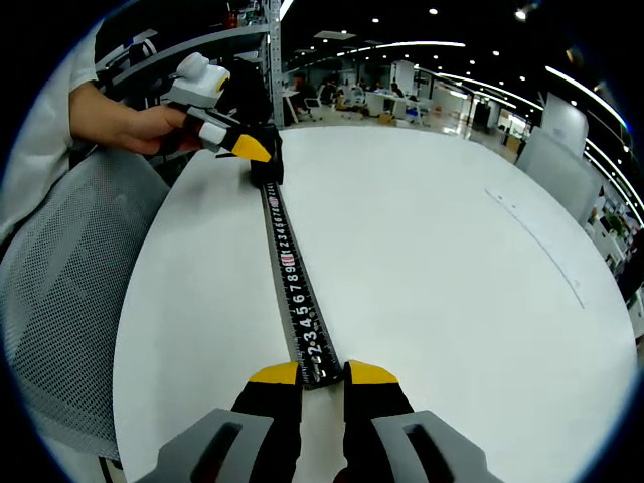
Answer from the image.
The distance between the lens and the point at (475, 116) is 3615 millimeters.
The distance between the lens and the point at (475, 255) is 188 millimeters.
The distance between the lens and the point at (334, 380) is 104 millimeters.
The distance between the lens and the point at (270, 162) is 264 millimeters.
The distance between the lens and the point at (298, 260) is 179 millimeters.
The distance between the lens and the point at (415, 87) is 3775 millimeters.
